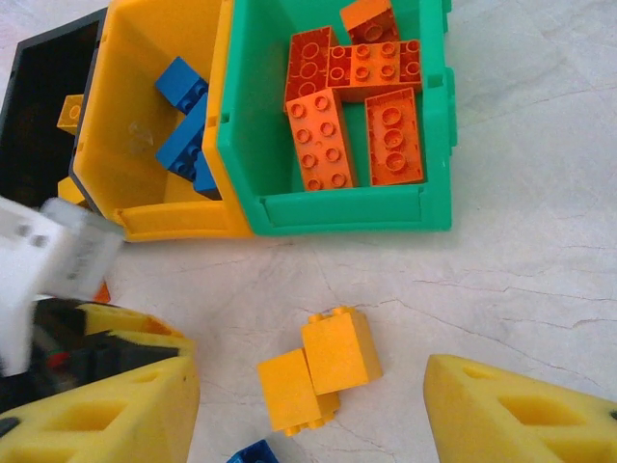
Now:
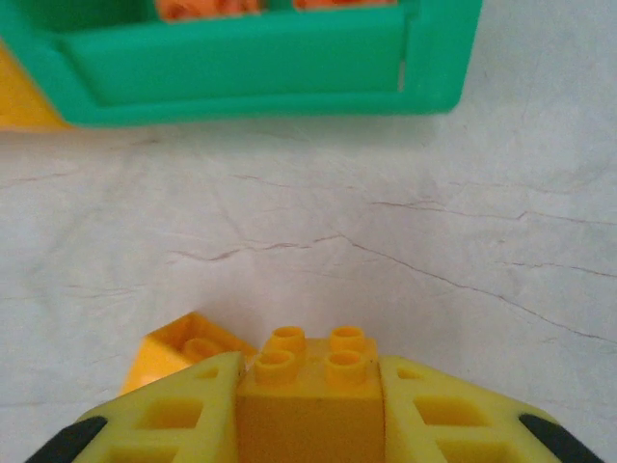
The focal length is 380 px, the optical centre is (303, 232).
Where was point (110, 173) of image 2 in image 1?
[264, 261]
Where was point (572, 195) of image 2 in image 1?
[536, 277]
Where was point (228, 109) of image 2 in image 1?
[336, 228]
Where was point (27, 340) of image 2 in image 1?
[203, 361]
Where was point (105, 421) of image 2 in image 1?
on the gripper
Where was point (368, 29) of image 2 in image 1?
[402, 195]
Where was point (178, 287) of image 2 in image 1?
[298, 330]
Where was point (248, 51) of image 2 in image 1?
[347, 203]
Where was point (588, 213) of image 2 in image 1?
[547, 288]
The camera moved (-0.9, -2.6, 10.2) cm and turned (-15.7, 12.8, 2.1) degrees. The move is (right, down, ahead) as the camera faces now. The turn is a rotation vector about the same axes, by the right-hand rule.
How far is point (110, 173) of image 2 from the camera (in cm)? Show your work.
In image 1: (264, 261)
Lens distortion: small
With the camera's turn undone = (264, 261) rotated by (15.7, -12.8, -2.1) degrees = (172, 157)
Disparity in x = 172 - 110 = 62 px
Pixels from centre = 172 - 303 = -131 px
Depth = (focal length × move right - pixels from centre × move ahead) / disparity = (380 × (-0.9) - (-131) × 10.2) / 62 = (-342 - (-1336.2)) / 62 = 994.2 / 62 = 16.0 cm
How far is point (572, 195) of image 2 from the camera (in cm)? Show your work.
In image 1: (536, 277)
Lens distortion: small
With the camera's turn undone = (536, 277) rotated by (15.7, -12.8, -2.1) degrees = (432, 166)
Disparity in x = 432 - 572 = -140 px
Pixels from centre = 432 - 303 = 129 px
Depth = (focal length × move right - pixels from centre × move ahead) / disparity = (380 × (-0.9) - 129 × 10.2) / (-140) = (-342 - 1315.8) / (-140) = -1657.8 / (-140) = 11.8 cm
